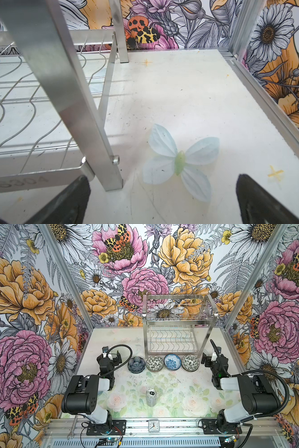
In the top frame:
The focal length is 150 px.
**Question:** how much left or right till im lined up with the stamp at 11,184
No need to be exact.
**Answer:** left by 13 centimeters

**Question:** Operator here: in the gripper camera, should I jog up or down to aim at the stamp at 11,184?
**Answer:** down

